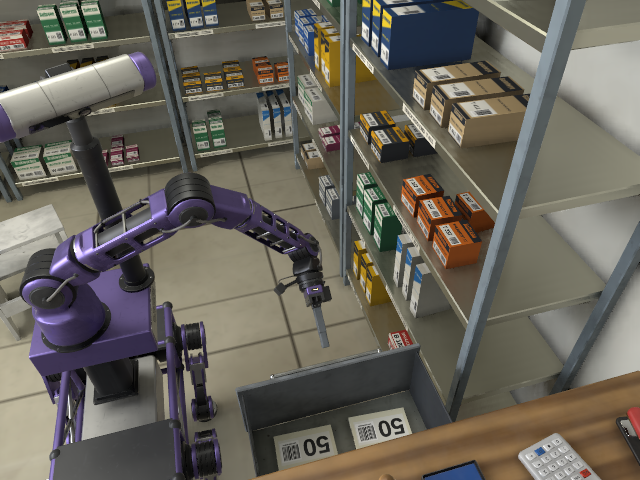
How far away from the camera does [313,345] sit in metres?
2.217

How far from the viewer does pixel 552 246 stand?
4.594 feet

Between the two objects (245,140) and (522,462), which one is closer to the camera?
(522,462)

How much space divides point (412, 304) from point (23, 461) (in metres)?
1.528

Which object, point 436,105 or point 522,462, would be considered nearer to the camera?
point 522,462

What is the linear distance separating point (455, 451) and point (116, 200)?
88.5 cm

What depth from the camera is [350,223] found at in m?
2.206

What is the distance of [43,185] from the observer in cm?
315.5

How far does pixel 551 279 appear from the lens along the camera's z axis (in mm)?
1309

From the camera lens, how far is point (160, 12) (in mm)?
2577

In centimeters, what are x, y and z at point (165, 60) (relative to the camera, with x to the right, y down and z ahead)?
(-95.2, -110.6, 313.2)

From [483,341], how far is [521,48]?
88.3 centimetres

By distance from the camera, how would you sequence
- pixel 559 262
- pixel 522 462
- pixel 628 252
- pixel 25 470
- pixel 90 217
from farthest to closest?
pixel 90 217 > pixel 25 470 > pixel 559 262 > pixel 628 252 > pixel 522 462

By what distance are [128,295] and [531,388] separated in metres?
1.353

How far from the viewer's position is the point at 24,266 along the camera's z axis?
2.266m

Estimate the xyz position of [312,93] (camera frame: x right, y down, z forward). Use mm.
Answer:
(-39, -755, 2618)

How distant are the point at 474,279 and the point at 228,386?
1.193 meters

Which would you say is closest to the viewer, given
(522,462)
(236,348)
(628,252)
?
(522,462)

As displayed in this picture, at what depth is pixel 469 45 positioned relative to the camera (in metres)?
1.482

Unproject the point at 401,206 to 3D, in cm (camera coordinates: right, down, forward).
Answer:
(24.8, -10.2, 154.6)

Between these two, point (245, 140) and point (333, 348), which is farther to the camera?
point (245, 140)

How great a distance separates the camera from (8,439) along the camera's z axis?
6.330ft

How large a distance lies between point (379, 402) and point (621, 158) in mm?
836
